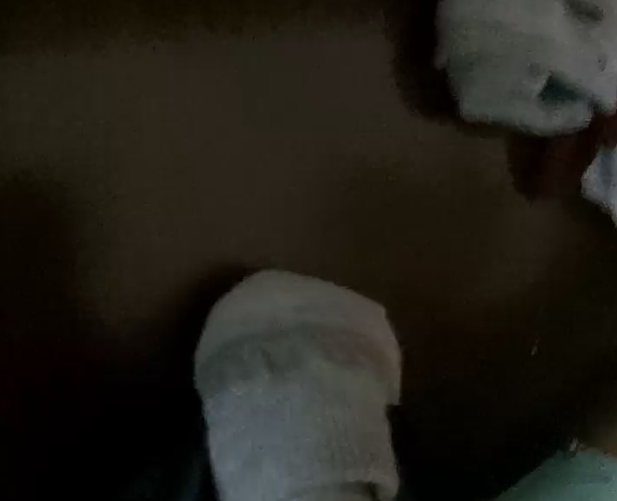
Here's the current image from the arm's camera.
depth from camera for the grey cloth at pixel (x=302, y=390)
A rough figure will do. 100 mm.
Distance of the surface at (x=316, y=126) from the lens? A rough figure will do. 135 mm.
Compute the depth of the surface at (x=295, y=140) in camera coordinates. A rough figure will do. 133 mm.
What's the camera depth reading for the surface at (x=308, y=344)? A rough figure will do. 107 mm.
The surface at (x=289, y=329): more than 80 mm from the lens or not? Yes.
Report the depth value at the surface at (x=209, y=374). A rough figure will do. 108 mm.
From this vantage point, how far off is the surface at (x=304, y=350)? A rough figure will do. 106 mm.
